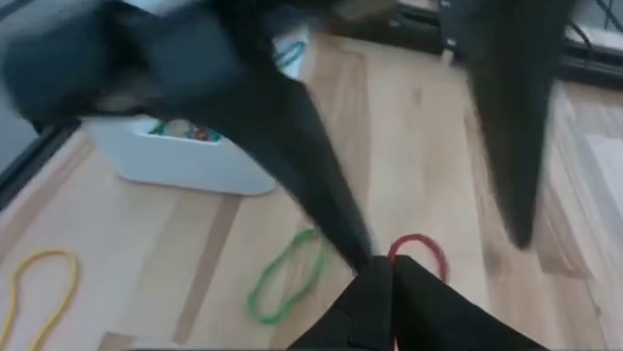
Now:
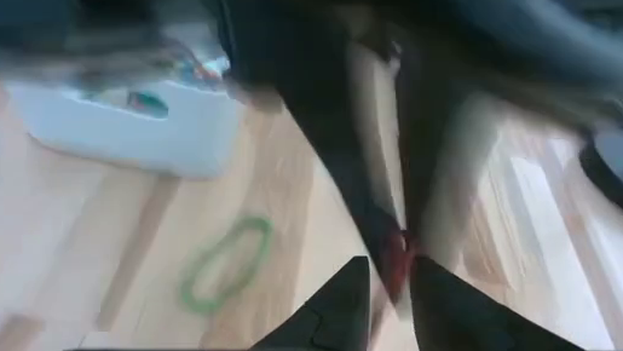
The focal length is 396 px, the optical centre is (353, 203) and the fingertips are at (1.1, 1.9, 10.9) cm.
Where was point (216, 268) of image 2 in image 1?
[279, 278]
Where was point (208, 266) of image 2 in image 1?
[271, 278]
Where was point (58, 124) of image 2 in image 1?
[135, 159]
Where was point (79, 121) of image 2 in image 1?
[148, 155]
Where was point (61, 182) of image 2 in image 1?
[141, 210]
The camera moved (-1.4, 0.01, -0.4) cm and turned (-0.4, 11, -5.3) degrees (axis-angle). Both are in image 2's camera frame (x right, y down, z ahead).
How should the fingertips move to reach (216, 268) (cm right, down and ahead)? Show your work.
Match in image 1: (279, 278)
Lens distortion: small
Without the rotation = (279, 278) rotated by (0.4, -11, 5.3) degrees = (190, 268)
Disparity in x = 190 − 216 = -26 px
Pixels from centre = 190 − 353 = -163 px
Depth = (focal length × move right − pixels from centre × move ahead) ÷ disparity = (396 × (-1.4) − (-163) × (-0.4)) ÷ (-26) = (-554.4 − 65.2) ÷ (-26) = -619.6 ÷ (-26) = 23.8 cm
Right of the camera = (x − centre x) × depth ÷ focal length = (216 − 353) × 23.8 ÷ 396 = -8.2 cm
Down from the camera = (y − centre y) × depth ÷ focal length = (268 − 203) × 23.8 ÷ 396 = 3.9 cm
From the fingertips = (right, down, depth) − fingertips = (-8.2, 3.9, 23.8) − (1.1, 1.9, 10.9) = (-9.3, 2.0, 12.9) cm
Is that point where the fingertips would close? no
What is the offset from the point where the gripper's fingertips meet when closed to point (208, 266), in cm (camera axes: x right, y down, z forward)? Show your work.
Match in image 1: (271, 278)
Lens distortion: small
Without the rotation = (271, 278) rotated by (0.4, -11, 5.3) degrees = (181, 268)
Disparity in x = 181 − 208 = -27 px
Pixels from centre = 181 − 353 = -172 px
Depth = (focal length × move right − pixels from centre × move ahead) ÷ disparity = (396 × (-1.4) − (-172) × (-0.4)) ÷ (-27) = (-554.4 − 68.8) ÷ (-27) = -623.2 ÷ (-27) = 23.1 cm
Right of the camera = (x − centre x) × depth ÷ focal length = (208 − 353) × 23.1 ÷ 396 = -8.5 cm
Down from the camera = (y − centre y) × depth ÷ focal length = (266 − 203) × 23.1 ÷ 396 = 3.7 cm
From the fingertips = (right, down, depth) − fingertips = (-8.5, 3.7, 23.1) − (1.1, 1.9, 10.9) = (-9.6, 1.8, 12.2) cm
Is that point where the fingertips would close? no
